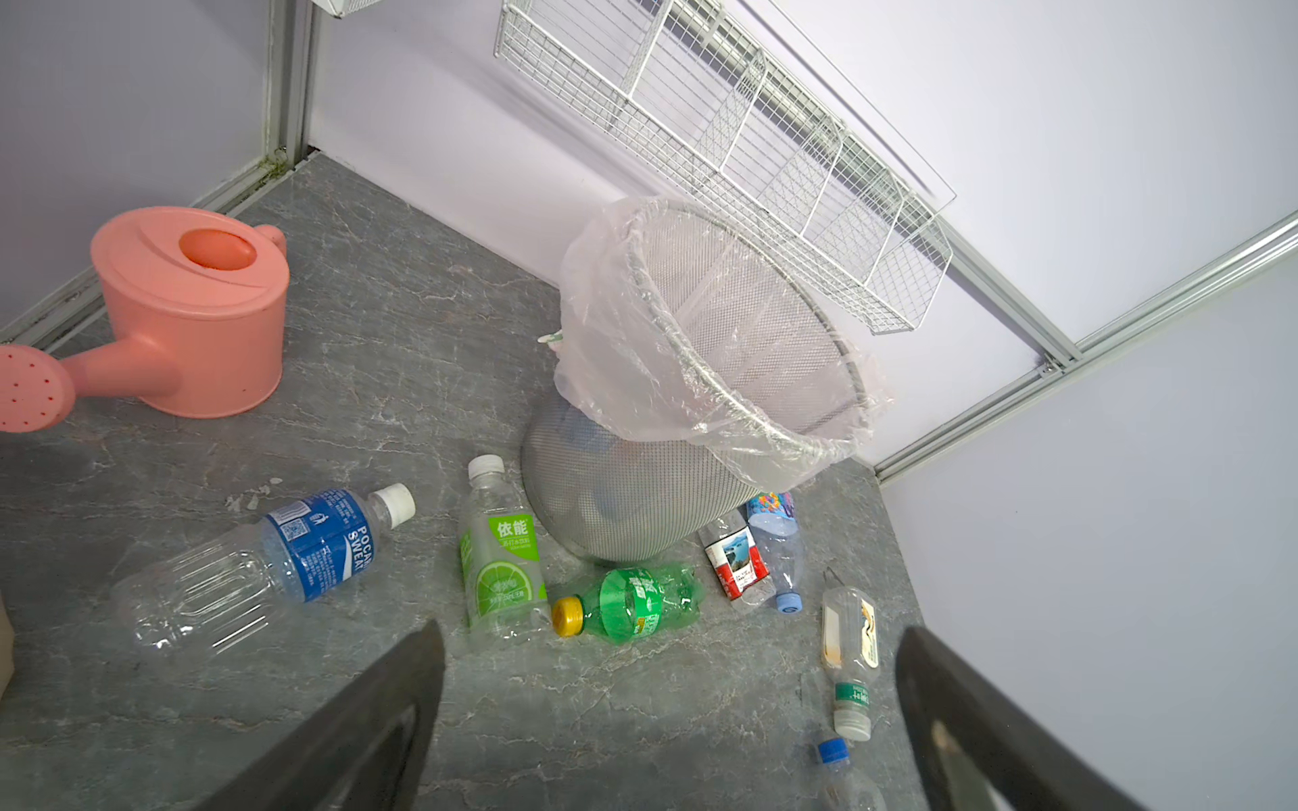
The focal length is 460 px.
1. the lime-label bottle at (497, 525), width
Approx. 6.4 cm
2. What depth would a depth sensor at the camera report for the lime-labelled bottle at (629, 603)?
Approx. 42.4 cm
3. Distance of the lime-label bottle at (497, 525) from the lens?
Approx. 39.5 cm
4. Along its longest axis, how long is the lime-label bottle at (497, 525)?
Approx. 15.7 cm
